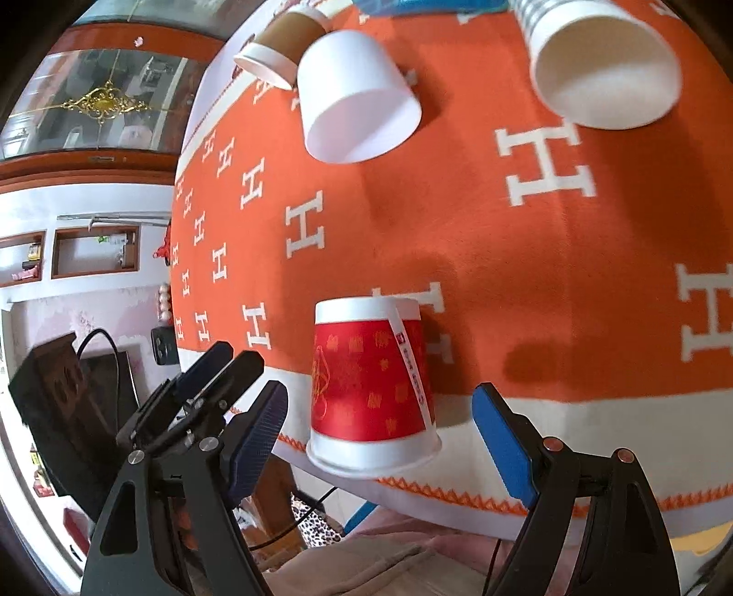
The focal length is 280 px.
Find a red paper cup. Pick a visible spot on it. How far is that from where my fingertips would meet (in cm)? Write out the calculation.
Where the fingertips would meet: at (379, 391), depth ≈ 12.9 cm
Red paper cup: at (370, 429), depth ≈ 11.3 cm
Forward = object depth - fingertip depth = 11.3 - 12.9 = -1.6 cm
Right of the fingertips ≈ -0.4 cm
Down from the fingertips ≈ 1.2 cm
Distance = sqrt(forward^2 + right^2 + down^2) = sqrt((-1.6)^2 + (-0.4)^2 + 1.2^2) = 2.0 cm
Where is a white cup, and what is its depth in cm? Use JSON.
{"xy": [360, 108], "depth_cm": 11.7}
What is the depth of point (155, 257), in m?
1.186
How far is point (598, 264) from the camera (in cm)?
10.0
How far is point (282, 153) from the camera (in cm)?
22.5
